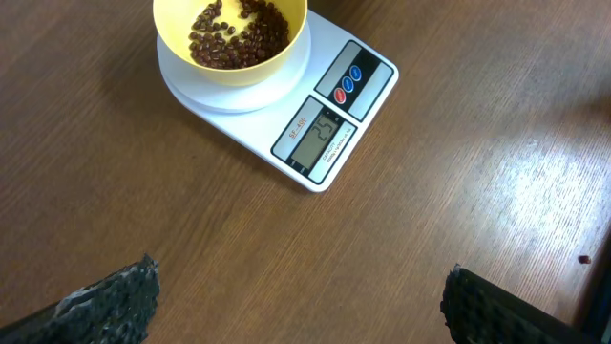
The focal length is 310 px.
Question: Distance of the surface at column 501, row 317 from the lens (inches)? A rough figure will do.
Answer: 3 inches

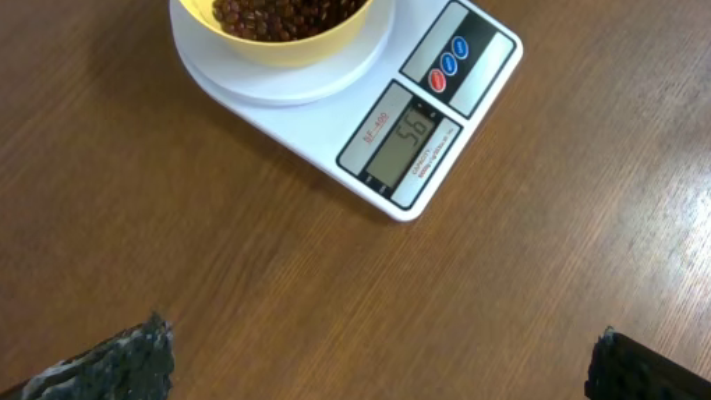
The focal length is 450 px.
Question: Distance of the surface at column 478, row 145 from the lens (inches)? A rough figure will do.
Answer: 12 inches

